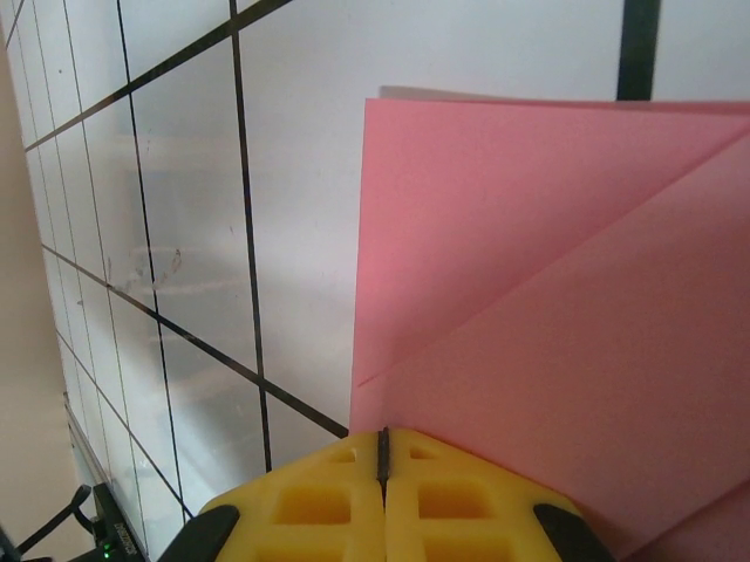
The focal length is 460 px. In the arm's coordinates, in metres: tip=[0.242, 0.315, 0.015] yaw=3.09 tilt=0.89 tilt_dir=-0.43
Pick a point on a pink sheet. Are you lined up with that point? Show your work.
Pink sheet: pixel (527, 234)
Going straight down, the gripper lands at: (399, 449)
Error right in the picture ≈ 0.029 m
Error up in the picture ≈ 0.045 m
Picture right, in the arm's axes = (cos(yaw), sin(yaw)) = (cos(3.09), sin(3.09)) = (-0.999, 0.052)
Picture up, in the arm's axes = (-sin(yaw), cos(yaw)) = (-0.052, -0.999)
Move = error right · picture right + error up · picture up = 0.029 · (-0.999, 0.052) + 0.045 · (-0.052, -0.999) = (-0.031, -0.043) m
Target = tip + move = (0.242, 0.315) + (-0.031, -0.043) = (0.211, 0.272) m
Length of the move = √((-0.031)² + (-0.043)²) = 0.053 m
Lined up (within 0.02 m)? 0.053 ≥ 0.02, so no
